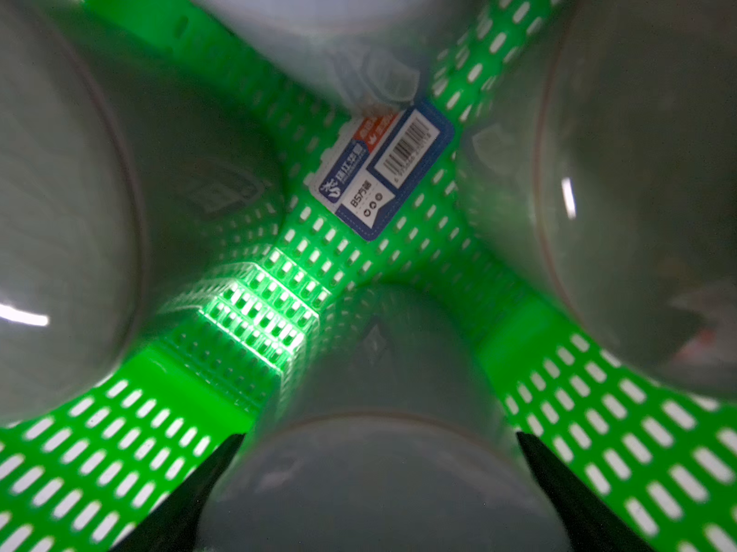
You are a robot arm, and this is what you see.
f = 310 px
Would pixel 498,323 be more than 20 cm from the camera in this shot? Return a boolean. False
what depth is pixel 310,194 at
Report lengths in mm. I'd say 128 mm.
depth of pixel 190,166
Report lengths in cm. Pixel 190,166 sits about 6.8 cm away.
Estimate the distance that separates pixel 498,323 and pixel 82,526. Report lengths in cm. I get 16.9 cm.
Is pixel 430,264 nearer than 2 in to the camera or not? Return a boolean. False
